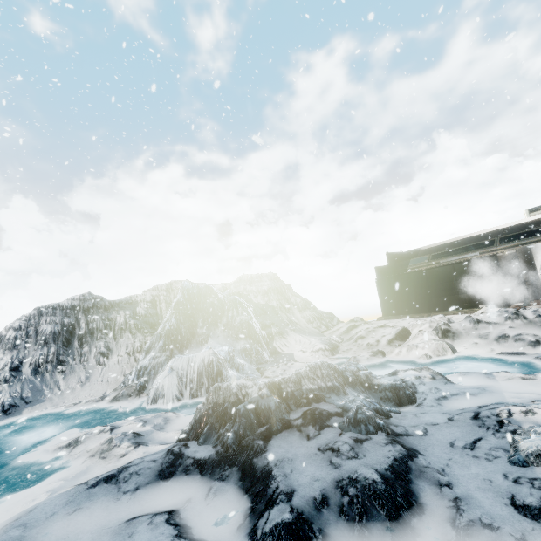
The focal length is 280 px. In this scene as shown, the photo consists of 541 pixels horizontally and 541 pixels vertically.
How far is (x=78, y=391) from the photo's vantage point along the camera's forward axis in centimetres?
1238

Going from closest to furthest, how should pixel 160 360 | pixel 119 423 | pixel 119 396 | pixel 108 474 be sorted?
pixel 108 474 < pixel 119 423 < pixel 119 396 < pixel 160 360

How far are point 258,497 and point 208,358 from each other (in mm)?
7126

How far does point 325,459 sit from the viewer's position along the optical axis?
400 cm

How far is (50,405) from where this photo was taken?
11345mm

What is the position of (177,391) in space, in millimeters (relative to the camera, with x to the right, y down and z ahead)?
(-3192, 4169, 9593)

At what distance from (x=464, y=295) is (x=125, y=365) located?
61.0 ft

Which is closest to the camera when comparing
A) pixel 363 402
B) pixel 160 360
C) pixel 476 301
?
pixel 363 402

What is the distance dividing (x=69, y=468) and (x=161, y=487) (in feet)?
9.06

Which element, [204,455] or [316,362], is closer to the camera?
[204,455]

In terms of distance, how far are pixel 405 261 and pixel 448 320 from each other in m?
7.09

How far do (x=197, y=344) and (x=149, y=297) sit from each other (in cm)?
755

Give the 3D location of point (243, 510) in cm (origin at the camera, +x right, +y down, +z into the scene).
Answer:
(-35, 312, 364)

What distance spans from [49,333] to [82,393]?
4.14 meters

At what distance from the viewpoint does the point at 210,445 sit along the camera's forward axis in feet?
17.0

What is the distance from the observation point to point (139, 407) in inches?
385

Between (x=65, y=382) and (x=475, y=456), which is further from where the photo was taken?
(x=65, y=382)

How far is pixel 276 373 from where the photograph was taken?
1096cm

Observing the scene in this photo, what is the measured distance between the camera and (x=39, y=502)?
4481 mm

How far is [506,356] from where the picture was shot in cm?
908

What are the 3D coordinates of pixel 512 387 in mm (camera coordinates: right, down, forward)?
(5607, 2734, 6482)

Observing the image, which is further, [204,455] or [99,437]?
[99,437]

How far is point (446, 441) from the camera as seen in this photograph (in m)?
4.43
